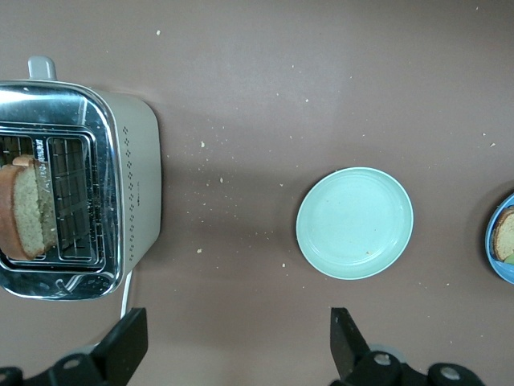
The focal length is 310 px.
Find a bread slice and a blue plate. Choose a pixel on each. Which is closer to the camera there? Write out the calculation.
Bread slice: at (27, 217), depth ≈ 31.5 cm
Blue plate: at (356, 217), depth ≈ 53.7 cm
Compare the depths: 31.5 < 53.7
Answer: bread slice
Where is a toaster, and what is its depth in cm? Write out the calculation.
Location: (95, 137)
Opposite edges: (80, 85), (80, 299)
Apparent size = 299 - 85 = 214 px
True size ≈ 24.2 cm
Depth = focal length × true size / apparent size = 310 × 24.2 / 214 = 35.1 cm
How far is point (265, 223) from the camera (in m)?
0.541
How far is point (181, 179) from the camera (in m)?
0.519
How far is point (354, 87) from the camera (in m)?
0.493
